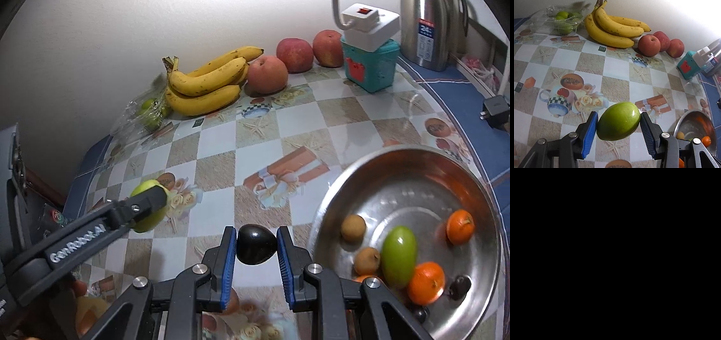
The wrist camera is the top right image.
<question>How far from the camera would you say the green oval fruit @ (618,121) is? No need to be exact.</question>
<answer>I'd say 10 cm.</answer>
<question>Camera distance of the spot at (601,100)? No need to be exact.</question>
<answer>Depth: 22 cm.</answer>
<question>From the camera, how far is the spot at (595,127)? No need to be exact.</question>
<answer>Roughly 11 cm.</answer>
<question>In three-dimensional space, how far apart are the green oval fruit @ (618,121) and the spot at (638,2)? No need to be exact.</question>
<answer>41 cm</answer>
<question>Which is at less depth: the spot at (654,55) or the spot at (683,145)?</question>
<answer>Going with the spot at (683,145).</answer>
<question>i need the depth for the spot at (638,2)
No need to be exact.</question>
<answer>I'd estimate 32 cm.</answer>
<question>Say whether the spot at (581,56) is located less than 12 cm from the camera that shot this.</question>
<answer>no</answer>
